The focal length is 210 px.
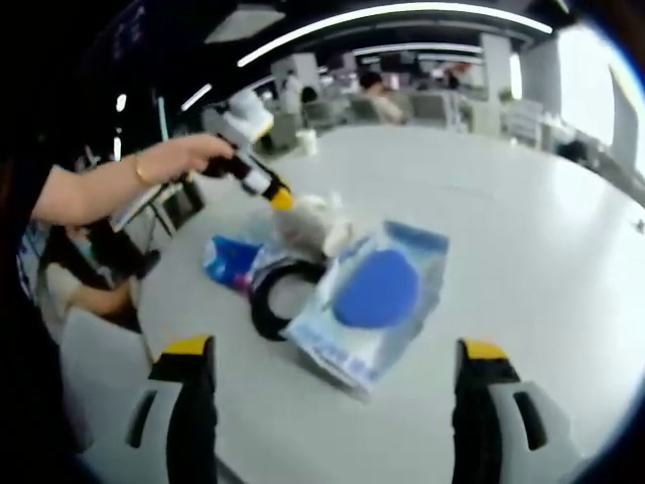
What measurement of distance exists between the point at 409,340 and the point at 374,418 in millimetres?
83

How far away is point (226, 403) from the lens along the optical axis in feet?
0.54

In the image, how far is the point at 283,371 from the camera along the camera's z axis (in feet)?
0.63

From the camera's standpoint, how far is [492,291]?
20.3 cm

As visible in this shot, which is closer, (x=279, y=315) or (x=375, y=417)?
(x=375, y=417)

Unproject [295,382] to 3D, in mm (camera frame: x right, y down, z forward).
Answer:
(-36, 137, 181)

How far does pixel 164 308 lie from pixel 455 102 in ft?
9.77

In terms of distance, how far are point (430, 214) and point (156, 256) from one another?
24.86 inches

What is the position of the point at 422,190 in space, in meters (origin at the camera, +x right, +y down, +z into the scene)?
(0.185, -0.112, 0.397)

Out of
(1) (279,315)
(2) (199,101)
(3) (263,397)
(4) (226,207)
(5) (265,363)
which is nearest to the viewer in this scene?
(3) (263,397)

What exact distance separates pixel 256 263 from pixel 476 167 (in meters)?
0.56

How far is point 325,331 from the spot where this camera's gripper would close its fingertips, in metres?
0.08

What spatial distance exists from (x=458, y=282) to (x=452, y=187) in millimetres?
253

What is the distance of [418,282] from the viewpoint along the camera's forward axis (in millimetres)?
227

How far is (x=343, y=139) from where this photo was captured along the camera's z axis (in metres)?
0.81

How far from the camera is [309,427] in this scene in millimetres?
144

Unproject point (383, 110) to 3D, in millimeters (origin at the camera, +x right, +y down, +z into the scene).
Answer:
(496, -1293, 1715)

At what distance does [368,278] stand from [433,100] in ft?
6.02

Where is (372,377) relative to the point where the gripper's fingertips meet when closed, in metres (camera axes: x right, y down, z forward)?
(0.024, 0.060, 0.032)

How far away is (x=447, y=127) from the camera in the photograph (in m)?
1.43

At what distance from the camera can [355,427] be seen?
138 mm

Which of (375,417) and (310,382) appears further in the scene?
(310,382)

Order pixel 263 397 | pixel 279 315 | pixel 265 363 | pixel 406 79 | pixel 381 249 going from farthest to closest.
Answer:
pixel 406 79
pixel 381 249
pixel 279 315
pixel 265 363
pixel 263 397

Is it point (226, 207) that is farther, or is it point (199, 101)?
point (199, 101)

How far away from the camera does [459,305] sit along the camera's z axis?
20.6 cm

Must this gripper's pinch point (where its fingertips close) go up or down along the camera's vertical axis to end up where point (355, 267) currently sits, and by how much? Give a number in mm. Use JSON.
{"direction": "up", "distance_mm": 29}

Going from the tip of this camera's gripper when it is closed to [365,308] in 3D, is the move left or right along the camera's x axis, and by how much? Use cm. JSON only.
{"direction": "right", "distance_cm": 2.3}
